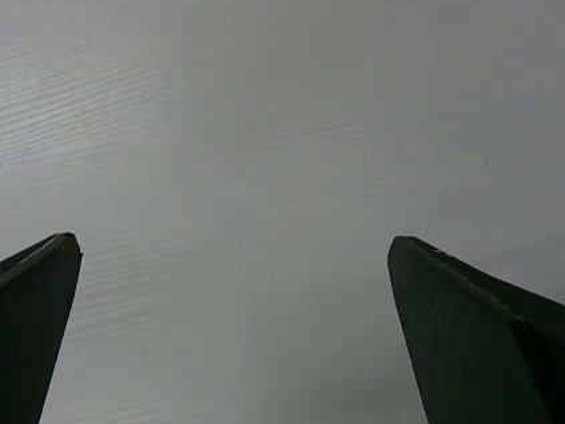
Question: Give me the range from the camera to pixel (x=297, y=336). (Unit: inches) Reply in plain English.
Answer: From the viewpoint of this photo, pixel (x=297, y=336) is 11.7 inches away.

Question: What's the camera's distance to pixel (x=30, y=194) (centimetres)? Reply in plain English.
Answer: In this image, the depth of pixel (x=30, y=194) is roughly 29.1 centimetres.

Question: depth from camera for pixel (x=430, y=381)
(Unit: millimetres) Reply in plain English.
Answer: The range from the camera to pixel (x=430, y=381) is 124 millimetres.

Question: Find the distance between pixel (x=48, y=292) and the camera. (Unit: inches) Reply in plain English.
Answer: The range from the camera to pixel (x=48, y=292) is 4.9 inches.

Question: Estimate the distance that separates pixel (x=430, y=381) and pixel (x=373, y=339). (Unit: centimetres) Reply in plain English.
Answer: Straight-line distance, pixel (x=430, y=381) to pixel (x=373, y=339): 17.8 centimetres.

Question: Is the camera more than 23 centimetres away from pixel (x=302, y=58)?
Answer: Yes

